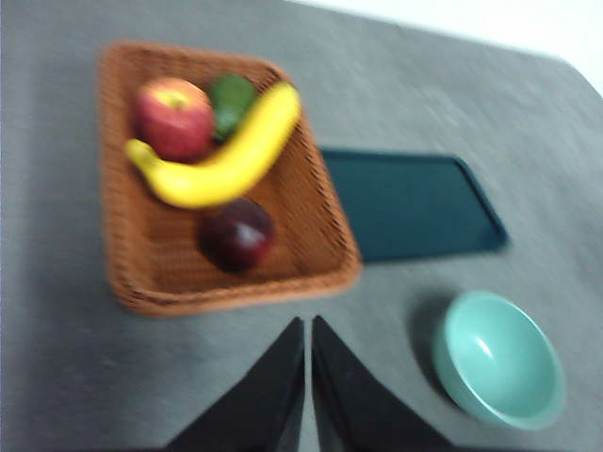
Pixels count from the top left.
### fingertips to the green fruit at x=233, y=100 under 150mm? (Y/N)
N

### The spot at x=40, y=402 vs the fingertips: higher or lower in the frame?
lower

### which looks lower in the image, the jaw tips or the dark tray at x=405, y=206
the jaw tips

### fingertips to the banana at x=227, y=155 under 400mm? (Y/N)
Y

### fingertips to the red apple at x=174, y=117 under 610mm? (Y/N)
Y

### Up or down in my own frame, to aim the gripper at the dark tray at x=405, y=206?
down

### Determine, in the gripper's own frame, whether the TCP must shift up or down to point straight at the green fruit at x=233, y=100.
up

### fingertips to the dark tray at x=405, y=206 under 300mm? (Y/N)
N

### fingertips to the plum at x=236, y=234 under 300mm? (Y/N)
Y

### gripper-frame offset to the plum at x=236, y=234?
57mm left, 52mm down, 204mm forward

